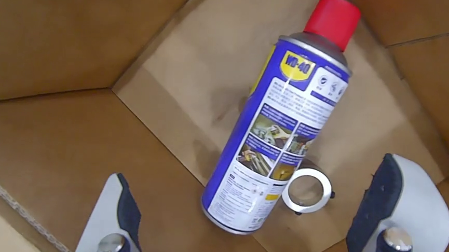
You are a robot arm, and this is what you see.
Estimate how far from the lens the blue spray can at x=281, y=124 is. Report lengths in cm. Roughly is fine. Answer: It's about 18 cm away.
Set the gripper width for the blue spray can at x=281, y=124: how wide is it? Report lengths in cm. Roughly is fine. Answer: Probably around 6 cm.
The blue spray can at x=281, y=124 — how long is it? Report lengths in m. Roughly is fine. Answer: Around 0.20 m long.
